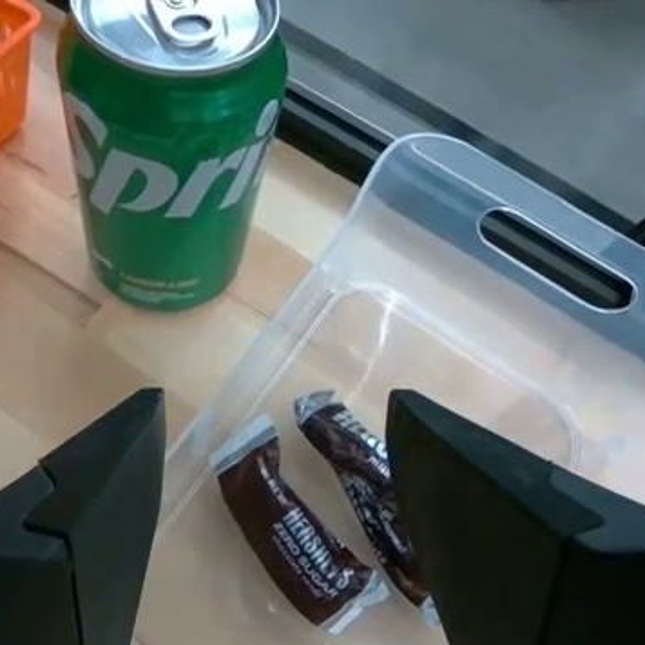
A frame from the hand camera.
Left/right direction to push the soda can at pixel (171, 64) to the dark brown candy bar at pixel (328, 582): right.
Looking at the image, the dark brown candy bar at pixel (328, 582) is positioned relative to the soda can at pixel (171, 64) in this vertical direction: down.
